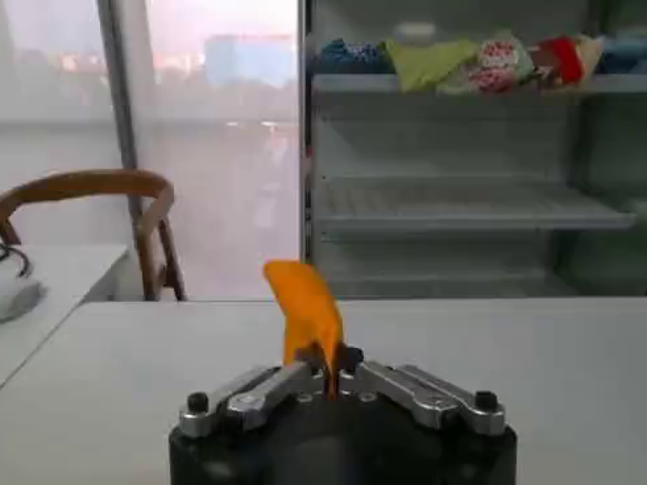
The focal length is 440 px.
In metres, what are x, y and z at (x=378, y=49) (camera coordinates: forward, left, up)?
(1.119, -0.139, 0.492)

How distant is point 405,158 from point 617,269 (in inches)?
28.60

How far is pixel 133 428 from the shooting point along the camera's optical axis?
41.2 cm

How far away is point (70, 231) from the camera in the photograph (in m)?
1.77

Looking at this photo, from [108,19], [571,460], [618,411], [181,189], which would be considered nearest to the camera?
[571,460]

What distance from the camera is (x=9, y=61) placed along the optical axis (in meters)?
1.53

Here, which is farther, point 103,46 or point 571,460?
point 103,46

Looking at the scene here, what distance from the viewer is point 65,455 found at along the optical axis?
14.97 inches

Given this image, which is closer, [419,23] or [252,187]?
[419,23]

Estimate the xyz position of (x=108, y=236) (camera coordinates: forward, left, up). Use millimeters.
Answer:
(1794, 912, 25)

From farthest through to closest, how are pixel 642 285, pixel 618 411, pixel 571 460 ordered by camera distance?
pixel 642 285, pixel 618 411, pixel 571 460

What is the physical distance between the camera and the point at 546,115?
1.48 meters

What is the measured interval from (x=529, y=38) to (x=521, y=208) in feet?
1.90

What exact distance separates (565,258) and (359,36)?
1.05 m

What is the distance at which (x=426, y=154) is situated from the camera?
150.7 cm

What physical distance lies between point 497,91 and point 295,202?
891 mm

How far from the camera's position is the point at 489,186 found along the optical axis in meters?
1.48

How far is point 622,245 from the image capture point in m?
1.32

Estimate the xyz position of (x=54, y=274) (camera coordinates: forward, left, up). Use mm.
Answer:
(715, 459, -55)

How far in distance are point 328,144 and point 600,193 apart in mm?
871

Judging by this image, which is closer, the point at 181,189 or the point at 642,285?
the point at 642,285

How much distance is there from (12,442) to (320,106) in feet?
4.10

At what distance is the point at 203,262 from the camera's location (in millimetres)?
1857
